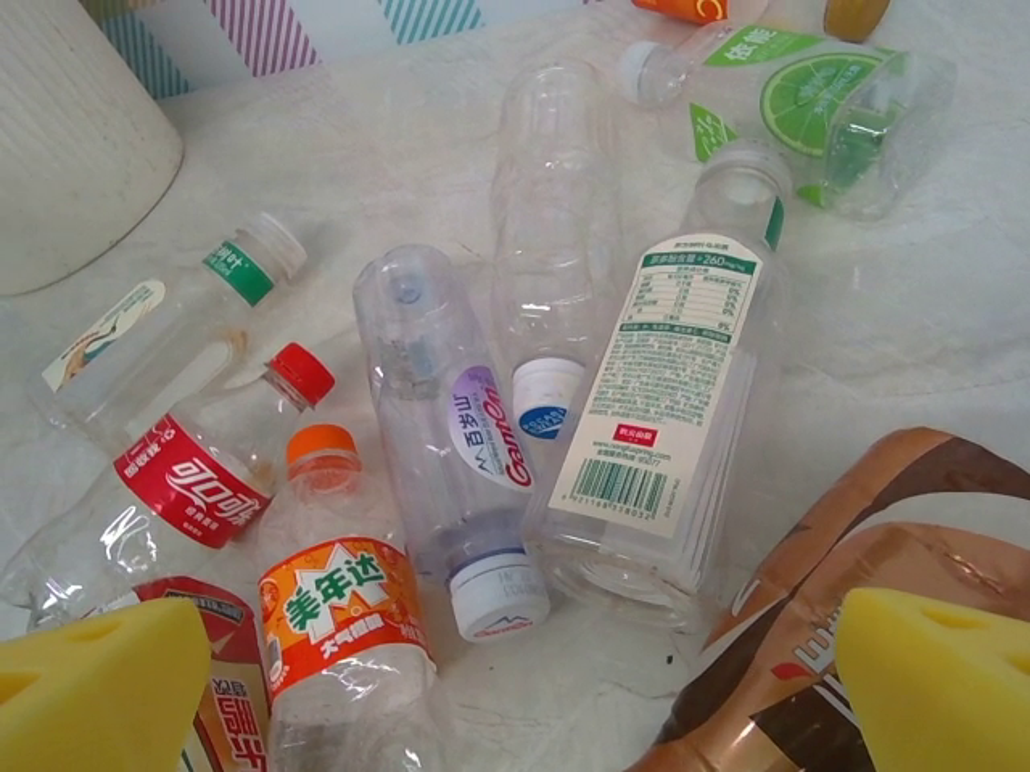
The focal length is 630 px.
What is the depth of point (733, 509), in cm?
23.5
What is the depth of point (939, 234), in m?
0.270
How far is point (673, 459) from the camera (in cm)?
18.1
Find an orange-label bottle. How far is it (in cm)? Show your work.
Pixel: (338, 602)
Edge pixels: (265, 630), (415, 587)
Size in pixels = sqrt((415 - 265)^2 + (630 - 587)^2) = 156 px
Actual size ≈ 5.1 cm
Depth = focal length * actual size / size in pixels = 630 * 5.1 / 156 = 20.6 cm
